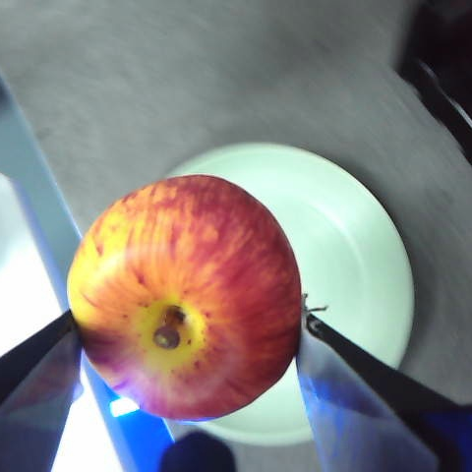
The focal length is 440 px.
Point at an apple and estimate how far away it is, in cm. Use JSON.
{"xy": [184, 282], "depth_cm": 10.7}
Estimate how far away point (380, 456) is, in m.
0.084
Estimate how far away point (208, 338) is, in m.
0.111
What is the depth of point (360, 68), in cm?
33.6
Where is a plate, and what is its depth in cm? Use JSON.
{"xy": [350, 251], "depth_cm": 31.4}
